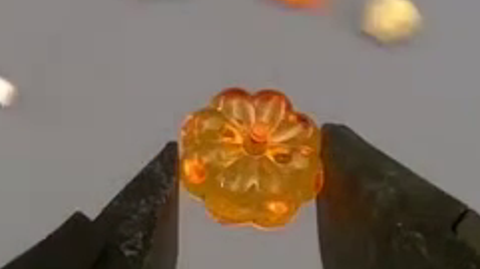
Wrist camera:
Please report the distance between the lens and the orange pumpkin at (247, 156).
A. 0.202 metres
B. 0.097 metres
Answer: B
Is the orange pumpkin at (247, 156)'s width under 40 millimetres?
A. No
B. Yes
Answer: B
